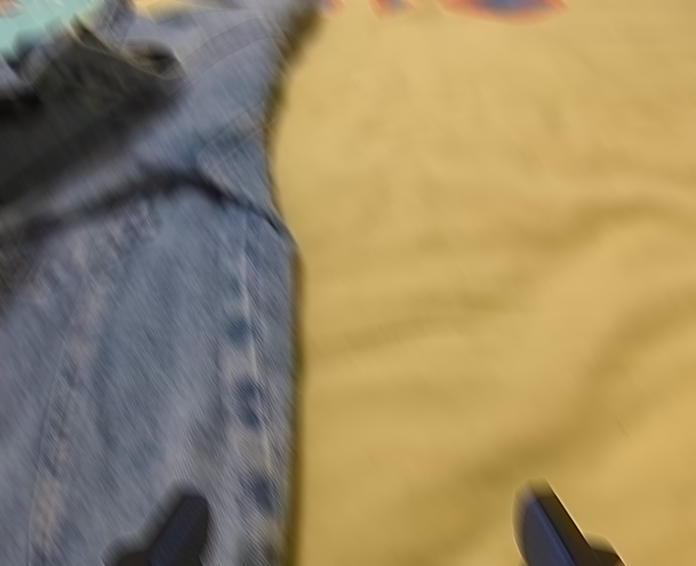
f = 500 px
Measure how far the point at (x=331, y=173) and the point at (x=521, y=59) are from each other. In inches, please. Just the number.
5.8

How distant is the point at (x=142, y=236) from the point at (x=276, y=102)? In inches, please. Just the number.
4.4

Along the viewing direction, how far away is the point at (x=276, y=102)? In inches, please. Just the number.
10.8

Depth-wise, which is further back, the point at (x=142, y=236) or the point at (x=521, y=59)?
point at (x=521, y=59)

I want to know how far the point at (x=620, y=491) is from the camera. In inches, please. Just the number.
5.2

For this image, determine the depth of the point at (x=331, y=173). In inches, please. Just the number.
9.0

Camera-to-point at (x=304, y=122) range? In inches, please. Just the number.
10.1

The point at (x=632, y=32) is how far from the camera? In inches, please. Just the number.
11.4

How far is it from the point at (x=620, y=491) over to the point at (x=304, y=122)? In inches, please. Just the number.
8.7

